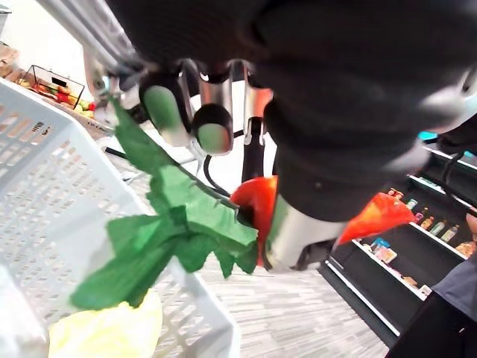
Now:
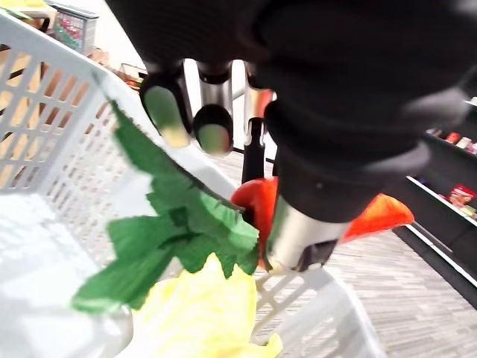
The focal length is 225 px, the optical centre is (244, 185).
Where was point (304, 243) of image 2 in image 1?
on the gripper
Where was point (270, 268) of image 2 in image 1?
on the gripper
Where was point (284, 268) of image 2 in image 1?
on the gripper
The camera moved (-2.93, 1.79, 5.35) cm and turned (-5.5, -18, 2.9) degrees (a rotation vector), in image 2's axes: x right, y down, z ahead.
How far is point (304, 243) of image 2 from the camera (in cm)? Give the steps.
In image 1: it moves with the camera, so can't triangulate
Depth ~ 8.2 cm
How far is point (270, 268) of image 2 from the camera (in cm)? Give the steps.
In image 1: it moves with the camera, so can't triangulate
Depth ~ 10.3 cm
